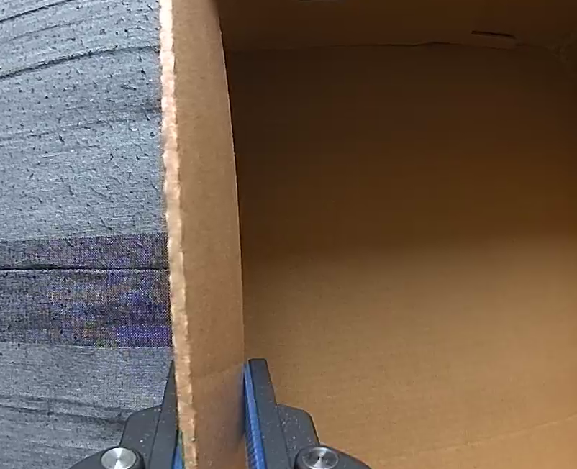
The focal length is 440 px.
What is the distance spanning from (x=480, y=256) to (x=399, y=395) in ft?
0.247

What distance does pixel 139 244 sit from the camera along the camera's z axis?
201 mm

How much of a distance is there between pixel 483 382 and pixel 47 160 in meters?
0.248

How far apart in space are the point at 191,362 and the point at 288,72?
0.169m

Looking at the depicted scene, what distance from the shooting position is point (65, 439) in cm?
18.0

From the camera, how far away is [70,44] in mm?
224

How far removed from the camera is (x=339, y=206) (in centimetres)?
19.9

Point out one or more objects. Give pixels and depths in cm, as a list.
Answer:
- open cardboard box [194,194]: 9.5 cm

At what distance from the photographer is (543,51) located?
222mm

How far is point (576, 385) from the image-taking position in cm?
19.1

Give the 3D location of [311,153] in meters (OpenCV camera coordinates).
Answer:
(0.011, -0.037, 0.203)

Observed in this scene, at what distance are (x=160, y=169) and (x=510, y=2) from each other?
200 mm

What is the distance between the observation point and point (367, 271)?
0.195 m

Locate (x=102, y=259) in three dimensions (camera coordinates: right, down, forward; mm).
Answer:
(-88, 11, 199)

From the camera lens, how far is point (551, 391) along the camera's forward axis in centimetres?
18.9

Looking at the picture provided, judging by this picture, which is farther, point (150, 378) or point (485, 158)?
point (485, 158)
